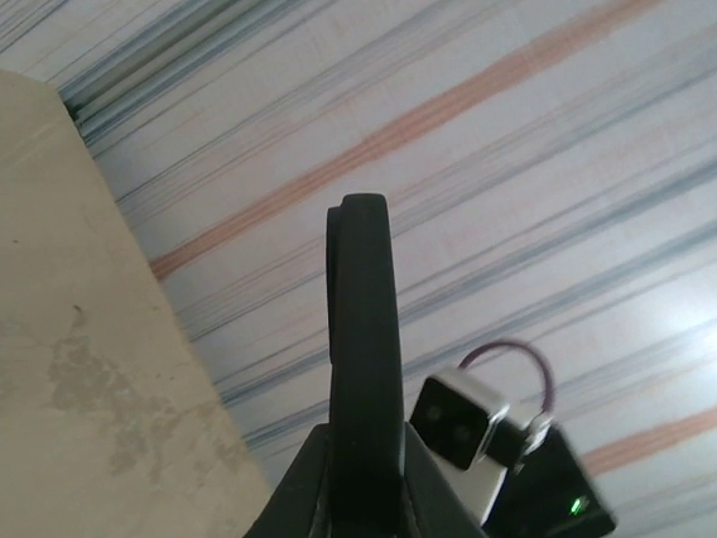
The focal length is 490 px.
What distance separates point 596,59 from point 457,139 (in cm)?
19.3

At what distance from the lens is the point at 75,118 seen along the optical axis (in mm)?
698

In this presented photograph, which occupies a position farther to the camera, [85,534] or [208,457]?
[208,457]

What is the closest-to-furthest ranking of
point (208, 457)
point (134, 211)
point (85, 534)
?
point (85, 534), point (208, 457), point (134, 211)

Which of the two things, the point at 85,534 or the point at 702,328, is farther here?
the point at 702,328

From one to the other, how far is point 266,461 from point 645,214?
63.8 cm

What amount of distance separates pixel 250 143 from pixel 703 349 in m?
0.667

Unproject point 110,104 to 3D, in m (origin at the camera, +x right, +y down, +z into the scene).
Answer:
(-0.358, -0.238, 0.704)

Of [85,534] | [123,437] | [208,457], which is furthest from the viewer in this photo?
[208,457]

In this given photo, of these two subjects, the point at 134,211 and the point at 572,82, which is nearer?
the point at 572,82

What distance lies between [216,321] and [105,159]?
292mm

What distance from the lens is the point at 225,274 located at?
72.4 cm

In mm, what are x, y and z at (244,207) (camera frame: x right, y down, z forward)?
(-164, -88, 706)

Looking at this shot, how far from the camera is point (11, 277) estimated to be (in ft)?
1.508

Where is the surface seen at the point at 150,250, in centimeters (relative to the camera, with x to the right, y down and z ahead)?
(-31.3, -2.7, 73.6)

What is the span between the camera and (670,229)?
0.626 meters

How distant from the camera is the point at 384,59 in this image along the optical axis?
25.67 inches

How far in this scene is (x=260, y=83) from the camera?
68.0cm

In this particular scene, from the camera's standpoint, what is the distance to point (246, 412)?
0.747 meters

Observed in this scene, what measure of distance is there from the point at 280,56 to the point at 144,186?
0.275 metres

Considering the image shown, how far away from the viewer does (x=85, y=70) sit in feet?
2.168

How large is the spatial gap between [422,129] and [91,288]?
45.1 cm

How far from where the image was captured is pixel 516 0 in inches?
24.38
